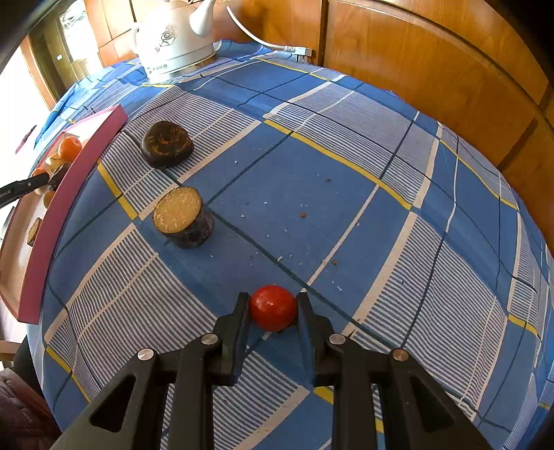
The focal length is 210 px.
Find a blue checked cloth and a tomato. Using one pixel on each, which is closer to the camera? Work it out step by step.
Blue checked cloth: at (346, 207), depth ≈ 15.3 cm
Tomato: at (273, 307), depth ≈ 10.6 cm
Compare the depths: 10.6 < 15.3
Closer: tomato
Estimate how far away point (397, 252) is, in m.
0.138
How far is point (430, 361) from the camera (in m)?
0.103
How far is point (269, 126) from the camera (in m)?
0.192
